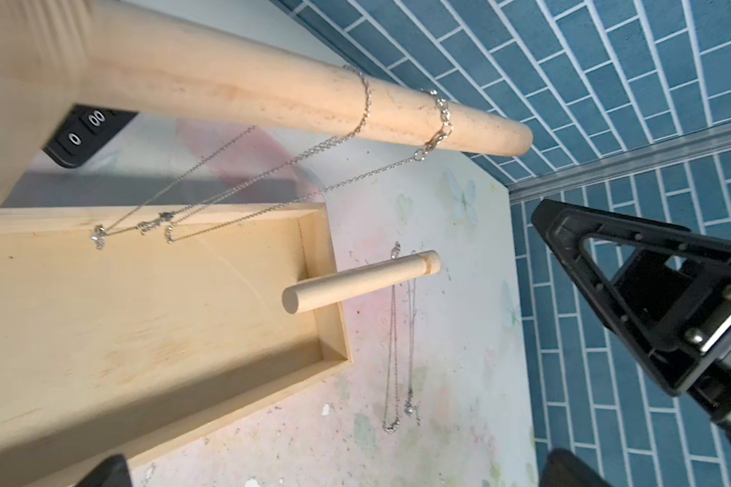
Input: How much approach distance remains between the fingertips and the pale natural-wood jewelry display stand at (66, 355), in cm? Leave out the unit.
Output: 13.7
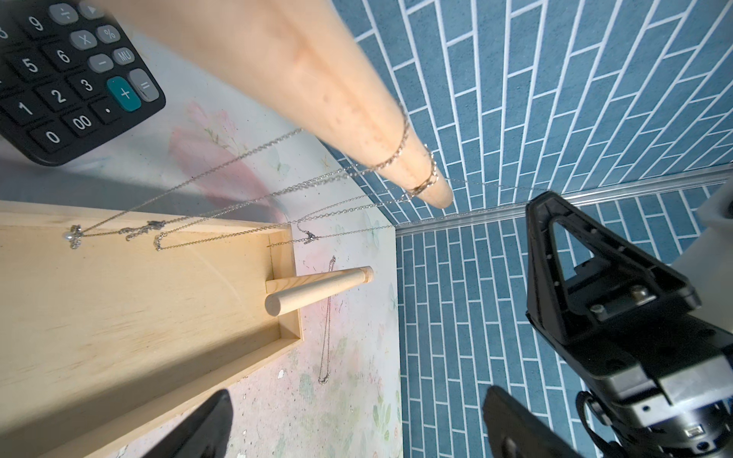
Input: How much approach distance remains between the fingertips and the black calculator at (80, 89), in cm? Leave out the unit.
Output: 15.5
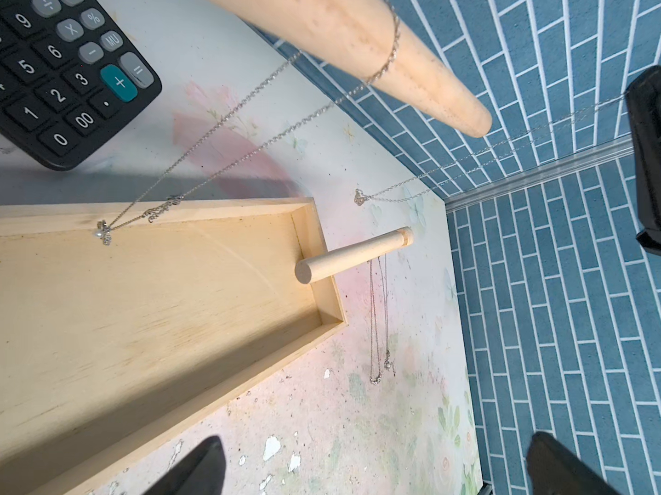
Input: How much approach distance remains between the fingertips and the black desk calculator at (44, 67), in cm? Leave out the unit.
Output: 16.9
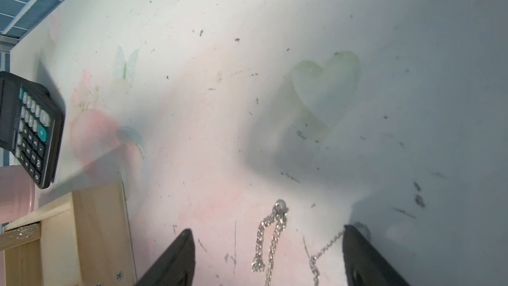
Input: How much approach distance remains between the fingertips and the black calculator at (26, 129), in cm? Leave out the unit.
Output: 20.3
